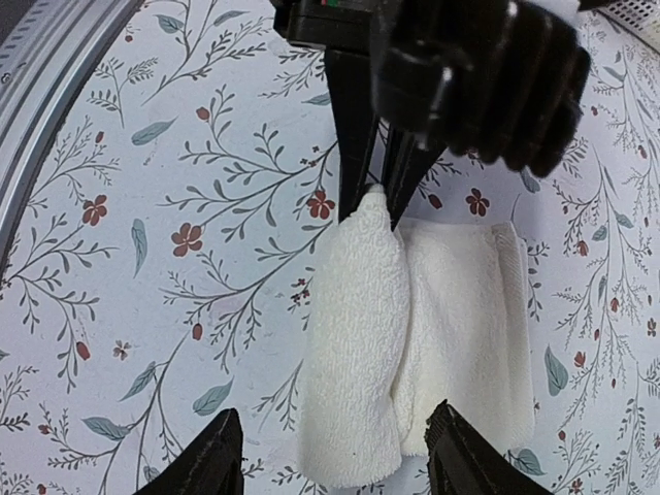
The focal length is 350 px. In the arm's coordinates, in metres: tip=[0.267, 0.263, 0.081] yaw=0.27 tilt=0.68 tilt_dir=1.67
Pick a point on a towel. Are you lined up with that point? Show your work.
Towel: at (361, 304)
Where the gripper would land if lowered straight down: (322, 399)
Error right in the picture ≈ 0.016 m
Error up in the picture ≈ 0.038 m
Picture right, in the arm's axes = (cos(yaw), sin(yaw)) = (cos(0.27), sin(0.27)) = (0.964, 0.267)
Picture up, in the arm's axes = (-sin(yaw), cos(yaw)) = (-0.267, 0.964)
Move = error right × picture right + error up × picture up = 0.016 × (0.964, 0.267) + 0.038 × (-0.267, 0.964) = (0.005, 0.041) m
Goal = tip + move = (0.267, 0.263) + (0.005, 0.041) = (0.272, 0.304) m
Distance to move = √(0.005² + 0.041²) = 0.041 m
Lined up (within 0.02 m)? 0.041 ≥ 0.02, so no
